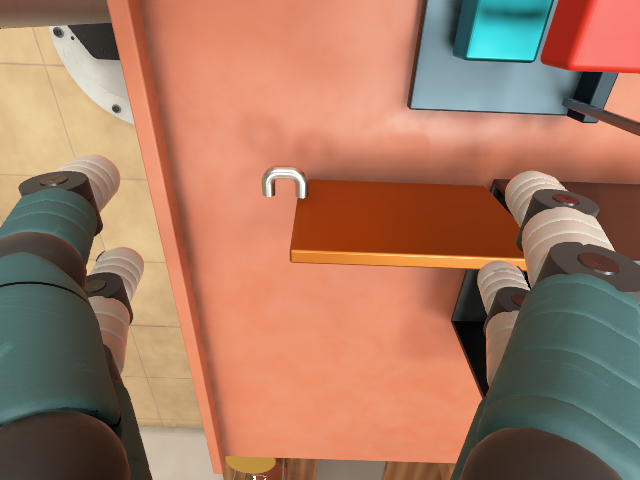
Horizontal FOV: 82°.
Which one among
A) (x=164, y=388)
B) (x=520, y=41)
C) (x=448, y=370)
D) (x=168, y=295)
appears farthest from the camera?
(x=164, y=388)

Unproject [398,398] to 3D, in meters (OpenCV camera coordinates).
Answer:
(0.110, 0.221, 0.514)

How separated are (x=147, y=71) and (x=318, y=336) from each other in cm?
32.7

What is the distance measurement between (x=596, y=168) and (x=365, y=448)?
1.636 ft

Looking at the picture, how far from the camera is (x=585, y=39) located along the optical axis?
168mm

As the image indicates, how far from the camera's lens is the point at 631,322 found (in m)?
0.061

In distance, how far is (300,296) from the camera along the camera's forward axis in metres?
0.418

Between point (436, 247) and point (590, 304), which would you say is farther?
point (436, 247)

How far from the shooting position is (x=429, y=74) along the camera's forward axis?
28.4 cm

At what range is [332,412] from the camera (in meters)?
0.532

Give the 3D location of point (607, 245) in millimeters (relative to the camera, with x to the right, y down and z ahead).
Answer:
(64, 1, 83)

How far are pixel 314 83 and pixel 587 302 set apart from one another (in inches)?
10.96

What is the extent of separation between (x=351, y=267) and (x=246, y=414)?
30.1 cm

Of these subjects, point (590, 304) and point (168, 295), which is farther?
point (168, 295)

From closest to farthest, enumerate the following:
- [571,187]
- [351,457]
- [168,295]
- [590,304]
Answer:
[590,304]
[571,187]
[351,457]
[168,295]

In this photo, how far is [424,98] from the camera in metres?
0.293

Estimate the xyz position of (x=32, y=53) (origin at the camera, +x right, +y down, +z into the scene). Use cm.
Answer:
(-80.5, -52.2, 103.0)

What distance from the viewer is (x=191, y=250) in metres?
0.387

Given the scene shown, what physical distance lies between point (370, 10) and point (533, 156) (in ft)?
0.621

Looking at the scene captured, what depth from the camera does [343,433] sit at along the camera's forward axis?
56.0cm

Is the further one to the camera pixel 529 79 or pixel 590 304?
pixel 529 79

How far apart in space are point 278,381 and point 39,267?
47.0cm

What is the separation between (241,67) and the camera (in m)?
0.294
